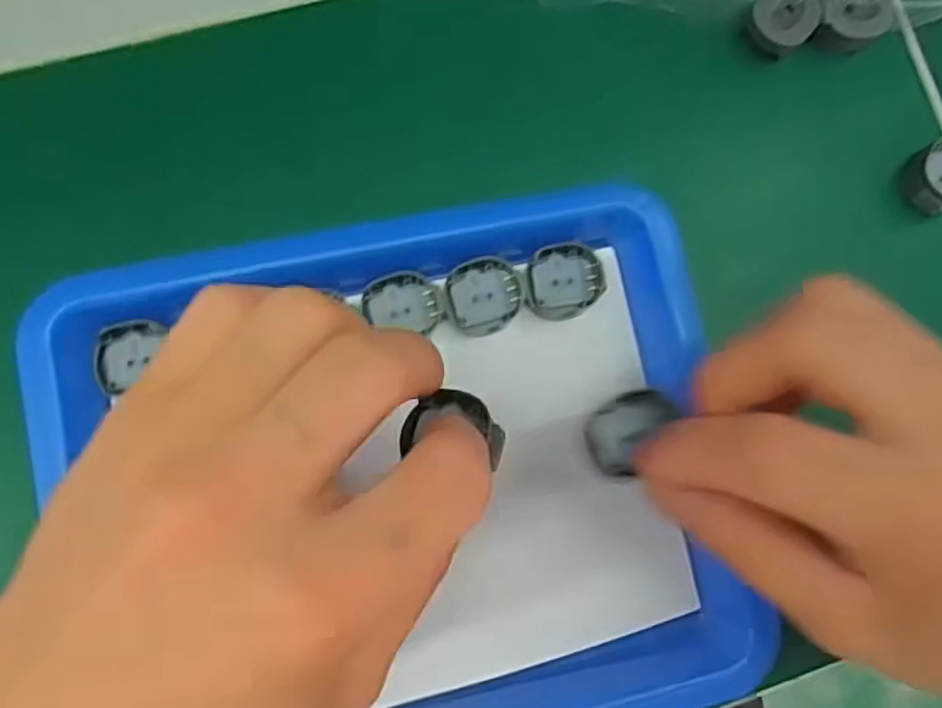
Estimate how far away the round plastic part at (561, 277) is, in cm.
25.5
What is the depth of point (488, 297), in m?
0.25
